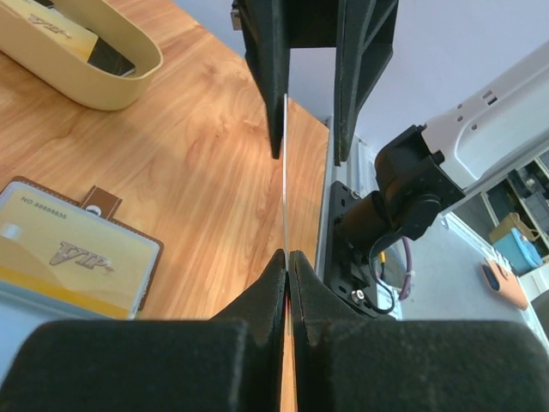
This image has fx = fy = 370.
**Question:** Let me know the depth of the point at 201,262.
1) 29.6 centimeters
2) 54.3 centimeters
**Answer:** 1

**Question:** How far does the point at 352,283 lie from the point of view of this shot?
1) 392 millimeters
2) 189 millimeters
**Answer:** 1

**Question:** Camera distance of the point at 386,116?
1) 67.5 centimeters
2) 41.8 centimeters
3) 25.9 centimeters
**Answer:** 1

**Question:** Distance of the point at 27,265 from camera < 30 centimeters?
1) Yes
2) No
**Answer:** 1

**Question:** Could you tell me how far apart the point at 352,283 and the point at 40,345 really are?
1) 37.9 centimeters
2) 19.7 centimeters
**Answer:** 1

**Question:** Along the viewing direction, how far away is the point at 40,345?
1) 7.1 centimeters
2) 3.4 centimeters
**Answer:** 2

